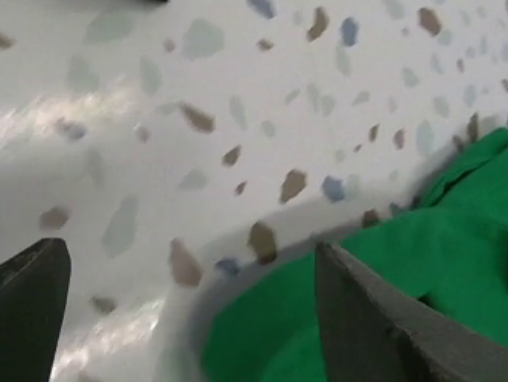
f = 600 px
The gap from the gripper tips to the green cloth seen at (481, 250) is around 189 mm.
